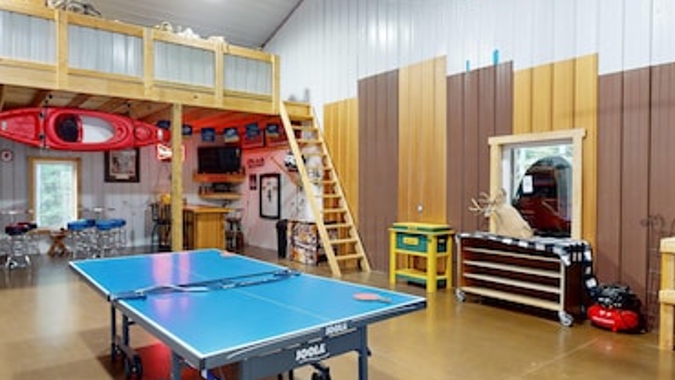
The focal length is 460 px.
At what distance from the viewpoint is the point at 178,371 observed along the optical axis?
2.41m

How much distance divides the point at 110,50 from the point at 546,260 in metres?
5.76

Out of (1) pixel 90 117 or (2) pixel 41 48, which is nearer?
(2) pixel 41 48

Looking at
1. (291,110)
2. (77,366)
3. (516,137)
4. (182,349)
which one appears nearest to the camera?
(182,349)

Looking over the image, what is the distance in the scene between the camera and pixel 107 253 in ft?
27.1

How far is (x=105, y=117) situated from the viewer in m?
6.17

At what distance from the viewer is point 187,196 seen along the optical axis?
10337 mm

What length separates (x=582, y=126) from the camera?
5297 mm

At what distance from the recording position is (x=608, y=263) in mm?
5153

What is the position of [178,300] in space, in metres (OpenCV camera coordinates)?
(-0.89, 0.61, 2.41)

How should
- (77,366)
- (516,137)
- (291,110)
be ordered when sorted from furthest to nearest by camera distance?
(291,110), (516,137), (77,366)

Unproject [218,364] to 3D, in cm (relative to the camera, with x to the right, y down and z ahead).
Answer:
(-44, 63, 162)

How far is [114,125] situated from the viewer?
629 cm

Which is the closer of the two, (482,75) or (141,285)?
(141,285)

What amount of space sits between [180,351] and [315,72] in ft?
23.7

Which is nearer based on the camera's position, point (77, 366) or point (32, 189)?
point (77, 366)

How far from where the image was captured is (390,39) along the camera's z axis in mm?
7069

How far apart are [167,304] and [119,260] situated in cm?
149

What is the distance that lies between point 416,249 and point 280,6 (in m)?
5.43

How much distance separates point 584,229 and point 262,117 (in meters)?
5.21

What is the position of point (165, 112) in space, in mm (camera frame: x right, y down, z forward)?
(-3060, -1369, 7709)

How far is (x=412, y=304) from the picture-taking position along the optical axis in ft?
8.11

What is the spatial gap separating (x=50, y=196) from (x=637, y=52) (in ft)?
30.4
